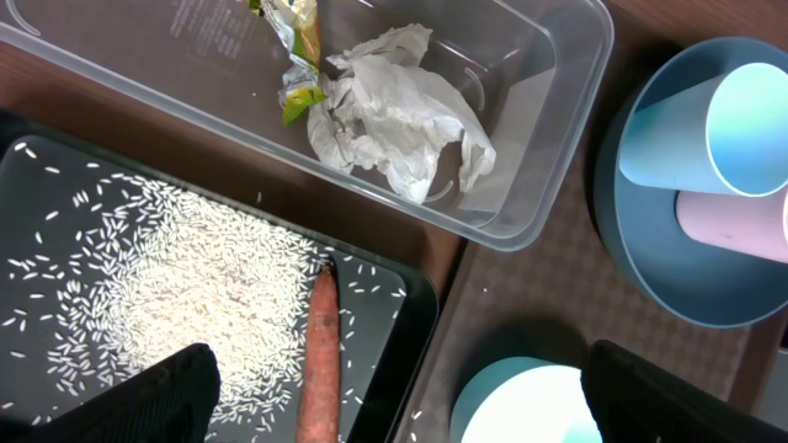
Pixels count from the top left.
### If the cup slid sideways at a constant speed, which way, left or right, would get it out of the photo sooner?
Right.

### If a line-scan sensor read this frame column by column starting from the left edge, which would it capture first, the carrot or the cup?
The carrot.

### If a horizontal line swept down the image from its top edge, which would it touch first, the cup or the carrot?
The cup.

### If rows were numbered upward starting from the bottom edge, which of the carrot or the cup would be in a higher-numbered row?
The cup.

